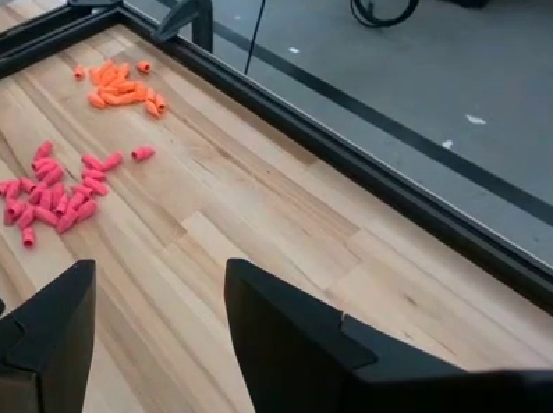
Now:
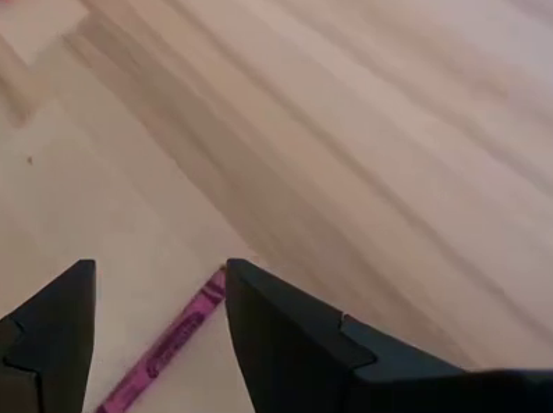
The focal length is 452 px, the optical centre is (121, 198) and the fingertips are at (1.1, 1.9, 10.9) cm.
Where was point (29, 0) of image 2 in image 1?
[44, 253]
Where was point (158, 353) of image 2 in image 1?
out of view
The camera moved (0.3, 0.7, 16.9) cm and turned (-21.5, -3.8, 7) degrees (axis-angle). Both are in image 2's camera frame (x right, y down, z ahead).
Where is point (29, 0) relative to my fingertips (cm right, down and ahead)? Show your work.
In image 1: (44, 253)
Lens distortion: small
Corrected for the turn = (44, 253) rotated by (21.5, 3.8, -7) degrees = (70, 89)
Parallax in y = 89 − 0 = 89 px
Pixels from centre = 89 − 198 = -109 px
Depth = (focal length × move down − pixels from centre × move ahead) / parallax = (452 × 0.7 − (-109) × 16.9) / 89 = (316.4 − (-1842.1)) / 89 = 2158.5 / 89 = 24.3 cm
Right of the camera ≈ -5.0 cm
Down from the camera ≈ -10.8 cm
Offset = (right, down, depth) − fingertips = (-5.0, -10.8, 24.3) − (1.1, 1.9, 10.9) = (-6.1, -12.7, 13.4) cm
Would closing now pinch that exact spot? no
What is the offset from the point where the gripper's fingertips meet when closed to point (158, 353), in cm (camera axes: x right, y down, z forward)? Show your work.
In image 1: out of view, so can't triangulate
Depth by eye ≈ 17.0 cm
Right of the camera = (x − centre x) × depth / focal length = (158 − 121) × 17.0 / 452 = 1.4 cm
Down from the camera = (y − centre y) × depth / focal length = (353 − 198) × 17.0 / 452 = 5.8 cm
Offset = (right, down, depth) − fingertips = (1.4, 5.8, 17.0) − (1.1, 1.9, 10.9) = (0.3, 3.9, 6.1) cm
Would closing now pinch that exact spot? no
